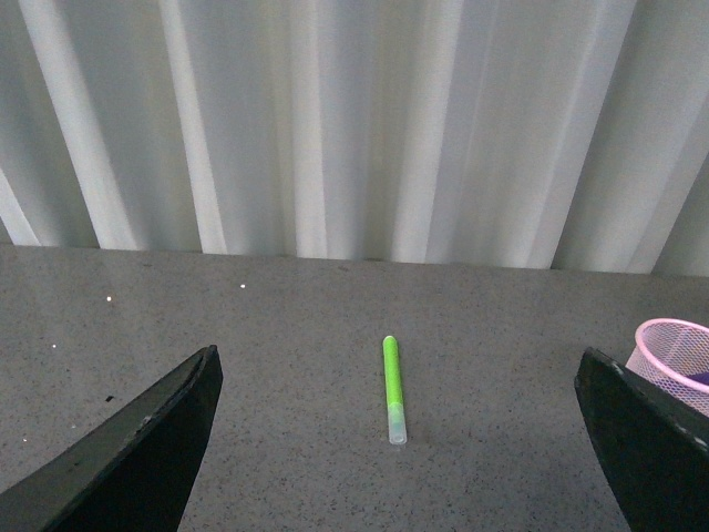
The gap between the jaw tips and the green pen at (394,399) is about 0.342m.
